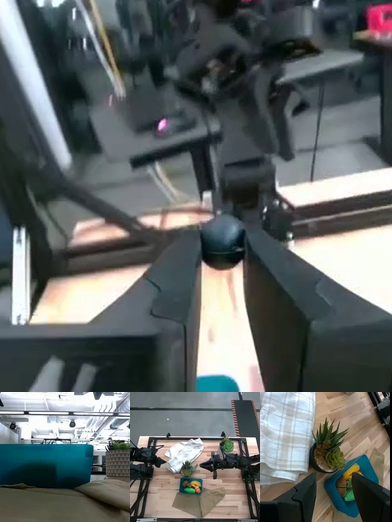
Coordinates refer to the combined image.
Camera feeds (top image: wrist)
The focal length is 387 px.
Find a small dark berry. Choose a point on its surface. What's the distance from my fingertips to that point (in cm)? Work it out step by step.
Where the fingertips would meet: pixel (226, 244), depth ≈ 10.9 cm
Small dark berry: pixel (221, 240), depth ≈ 10.2 cm
Ahead = object depth − fingertip depth = 10.2 − 10.9 = -0.7 cm
Right of the fingertips ≈ -0.2 cm
Down from the fingertips ≈ -0.2 cm
Total distance = √(ahead² + right² + down²) = √((-0.7)² + (-0.2)² + (-0.2)²) = 0.8 cm
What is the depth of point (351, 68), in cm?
113.5
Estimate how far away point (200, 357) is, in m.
0.465
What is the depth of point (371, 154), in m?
2.802
